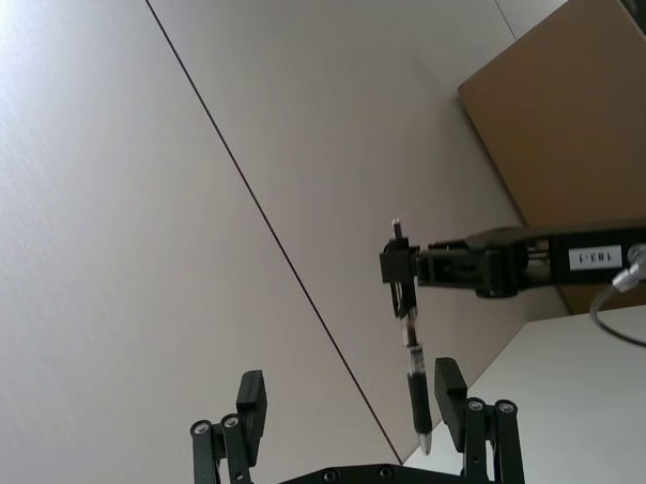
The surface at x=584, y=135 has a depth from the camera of 76.8 centimeters.
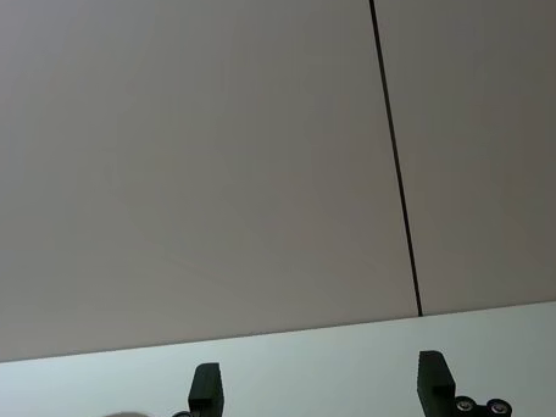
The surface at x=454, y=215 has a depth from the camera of 50.1 centimeters.
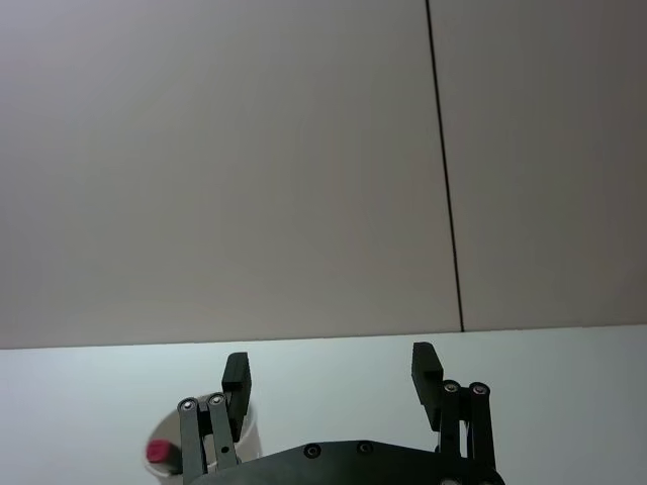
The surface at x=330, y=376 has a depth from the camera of 53.3 centimeters.
